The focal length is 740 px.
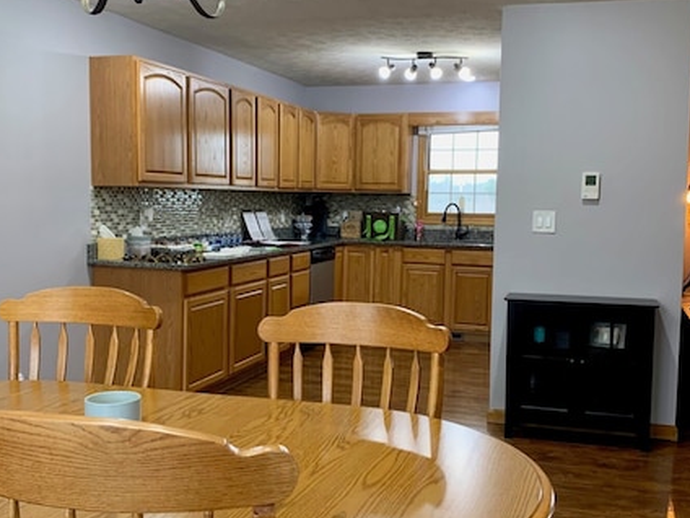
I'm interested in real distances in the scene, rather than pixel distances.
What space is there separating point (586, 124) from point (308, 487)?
3.19 meters

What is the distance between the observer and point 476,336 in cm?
647

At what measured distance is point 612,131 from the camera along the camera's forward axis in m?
3.91

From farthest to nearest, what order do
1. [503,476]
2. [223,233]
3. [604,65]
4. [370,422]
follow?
[223,233]
[604,65]
[370,422]
[503,476]

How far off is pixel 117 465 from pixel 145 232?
13.5ft

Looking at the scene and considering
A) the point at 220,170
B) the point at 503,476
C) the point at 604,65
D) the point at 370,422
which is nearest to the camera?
the point at 503,476

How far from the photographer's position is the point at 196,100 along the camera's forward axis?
464 centimetres

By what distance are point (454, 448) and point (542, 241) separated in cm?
276

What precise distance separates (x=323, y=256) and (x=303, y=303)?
2.28 ft

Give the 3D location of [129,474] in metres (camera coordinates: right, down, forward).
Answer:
(-0.23, 0.23, 0.80)

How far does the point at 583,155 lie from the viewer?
3953 mm

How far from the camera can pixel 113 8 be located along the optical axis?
164 inches

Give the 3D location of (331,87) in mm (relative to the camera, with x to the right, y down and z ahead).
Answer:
(-135, -1679, 7230)

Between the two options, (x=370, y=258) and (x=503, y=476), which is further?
(x=370, y=258)

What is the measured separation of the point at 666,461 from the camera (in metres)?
3.56

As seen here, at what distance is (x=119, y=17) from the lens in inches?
170

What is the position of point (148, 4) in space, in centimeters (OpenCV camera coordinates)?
(-108, -140, 406)

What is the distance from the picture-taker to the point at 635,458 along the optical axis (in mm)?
3593

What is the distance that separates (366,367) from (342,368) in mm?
185

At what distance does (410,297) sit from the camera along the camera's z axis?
21.6 feet

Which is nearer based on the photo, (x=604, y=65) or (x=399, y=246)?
(x=604, y=65)

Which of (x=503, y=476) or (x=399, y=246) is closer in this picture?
(x=503, y=476)

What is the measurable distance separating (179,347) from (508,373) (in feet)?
5.85
